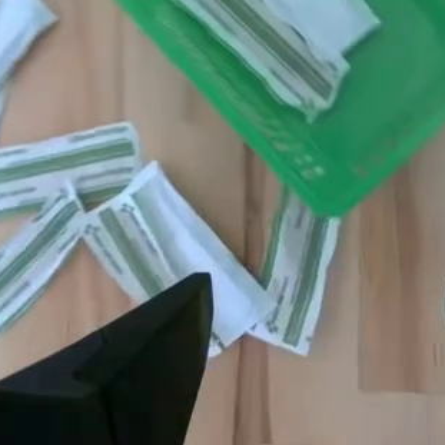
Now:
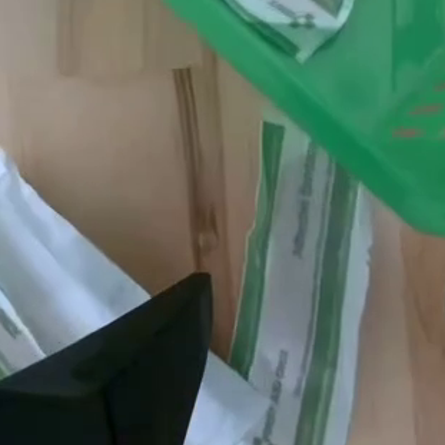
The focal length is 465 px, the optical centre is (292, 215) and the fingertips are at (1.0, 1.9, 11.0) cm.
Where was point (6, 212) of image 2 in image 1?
[156, 192]
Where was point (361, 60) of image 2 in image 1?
[345, 124]
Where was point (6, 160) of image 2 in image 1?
[157, 167]
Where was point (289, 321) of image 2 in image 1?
[290, 261]
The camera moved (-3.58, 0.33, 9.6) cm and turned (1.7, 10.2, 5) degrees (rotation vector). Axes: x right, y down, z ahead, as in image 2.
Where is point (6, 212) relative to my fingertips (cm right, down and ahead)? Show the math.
In image 1: (156, 192)
Lens distortion: small
With the camera's turn undone = (156, 192) rotated by (-1.7, -10.2, -5) degrees = (59, 221)
Parallax in x = 59 - 6 = 53 px
Pixels from centre = 59 - 292 = -233 px
Depth = (focal length * move right - pixels from centre * move ahead) / parallax = (465 * (-3.58) - (-233) * 9.6) / 53 = (-1664.7 - (-2236.8)) / 53 = 572.1 / 53 = 10.8 cm
Right of the camera = (x - centre x) * depth / focal length = (6 - 292) * 10.8 / 465 = -6.6 cm
Down from the camera = (y - centre y) * depth / focal length = (212 - 215) * 10.8 / 465 = -0.1 cm
Offset = (right, down, depth) - fingertips = (-6.6, -0.1, 10.8) - (1.0, 1.9, 11.0) = (-7.6, -2.0, -0.2) cm
Between the fingers? no
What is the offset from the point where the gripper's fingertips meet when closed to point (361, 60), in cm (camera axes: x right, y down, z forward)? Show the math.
In image 1: (345, 124)
Lens distortion: small
With the camera's turn undone = (345, 124) rotated by (-1.7, -10.2, -5) degrees = (255, 138)
Parallax in x = 255 - 361 = -106 px
Pixels from centre = 255 - 292 = -37 px
Depth = (focal length * move right - pixels from centre * move ahead) / parallax = (465 * (-3.58) - (-37) * 9.6) / (-106) = (-1664.7 - (-355.2)) / (-106) = -1309.5 / (-106) = 12.4 cm
Right of the camera = (x - centre x) * depth / focal length = (361 - 292) * 12.4 / 465 = 1.8 cm
Down from the camera = (y - centre y) * depth / focal length = (60 - 215) * 12.4 / 465 = -4.1 cm
Offset = (right, down, depth) - fingertips = (1.8, -4.1, 12.4) - (1.0, 1.9, 11.0) = (0.8, -6.0, 1.4) cm
Between the fingers? no
